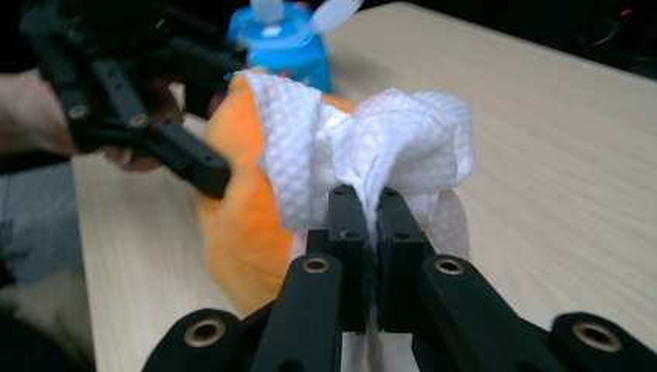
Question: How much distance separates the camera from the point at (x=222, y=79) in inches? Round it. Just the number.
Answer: 8

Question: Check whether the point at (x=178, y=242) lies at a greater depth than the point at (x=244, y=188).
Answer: Yes

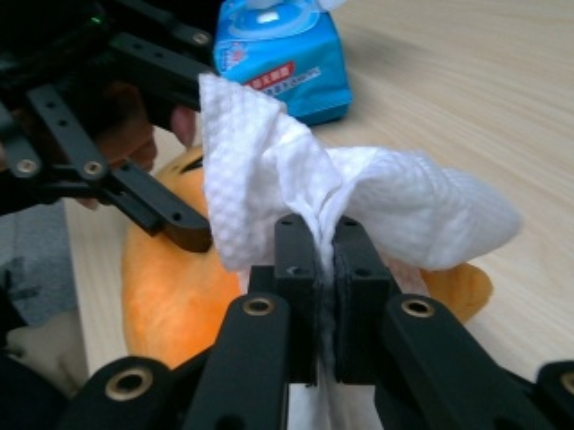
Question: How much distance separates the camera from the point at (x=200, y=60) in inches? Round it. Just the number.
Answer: 7

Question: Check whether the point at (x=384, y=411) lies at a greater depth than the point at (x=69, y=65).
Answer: No

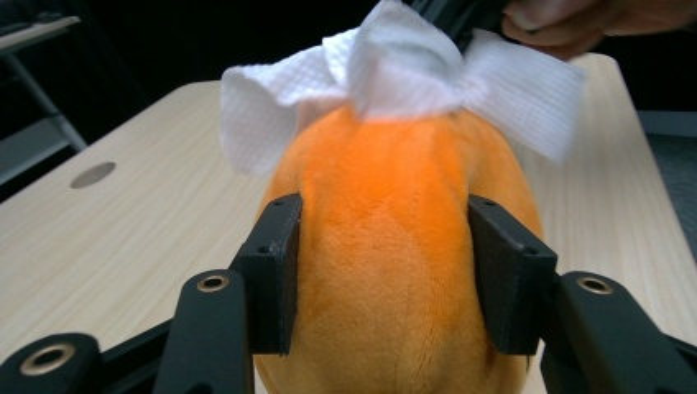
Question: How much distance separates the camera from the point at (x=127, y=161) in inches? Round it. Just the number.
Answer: 16

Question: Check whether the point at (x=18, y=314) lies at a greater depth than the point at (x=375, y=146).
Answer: Yes

